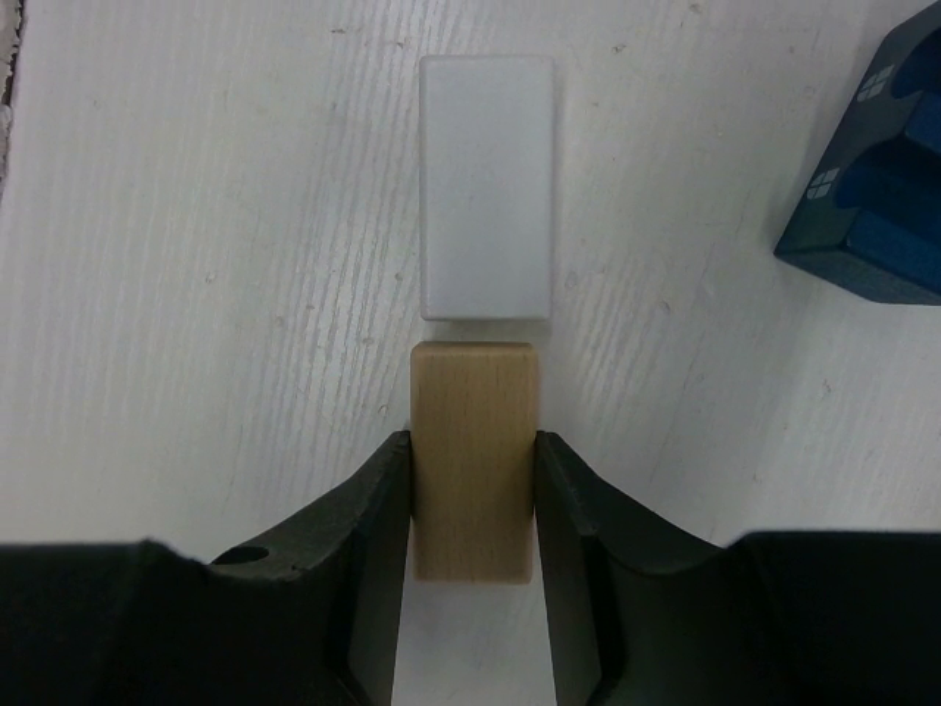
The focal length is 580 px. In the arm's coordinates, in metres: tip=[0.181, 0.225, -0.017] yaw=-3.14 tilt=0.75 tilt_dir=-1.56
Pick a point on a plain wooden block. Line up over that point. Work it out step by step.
Plain wooden block: pixel (475, 390)
Spot straight below the gripper: (476, 431)
Error right in the picture ≈ 0.000 m
Error up in the picture ≈ 0.014 m
Picture right, in the arm's axes = (cos(yaw), sin(yaw)) = (cos(-3.14), sin(-3.14)) = (-1.000, -0.002)
Picture up, in the arm's axes = (-sin(yaw), cos(yaw)) = (0.002, -1.000)
Move = error right × picture right + error up × picture up = 0.000 × (-1.000, -0.002) + 0.014 × (0.002, -1.000) = (0.000, -0.014) m
Target = tip + move = (0.181, 0.225) + (0.000, -0.014) = (0.181, 0.211) m
Length of the move = √(0.000² + (-0.014)²) = 0.014 m
Lined up to begin with (within 0.02 m)? 0.014 < 0.02, so yes
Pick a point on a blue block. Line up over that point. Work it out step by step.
Blue block: pixel (863, 228)
Spot straight below the gripper: (476, 431)
Error right in the picture ≈ 0.078 m
Error up in the picture ≈ 0.049 m
Picture right, in the arm's axes = (cos(yaw), sin(yaw)) = (cos(-3.14), sin(-3.14)) = (-1.000, -0.002)
Picture up, in the arm's axes = (-sin(yaw), cos(yaw)) = (0.002, -1.000)
Move = error right × picture right + error up × picture up = 0.078 × (-1.000, -0.002) + 0.049 × (0.002, -1.000) = (-0.078, -0.049) m
Target = tip + move = (0.181, 0.225) + (-0.078, -0.049) = (0.103, 0.176) m
Length of the move = √((-0.078)² + (-0.049)²) = 0.092 m
Lined up to begin with (within 0.02 m)? 0.092 ≥ 0.02, so no
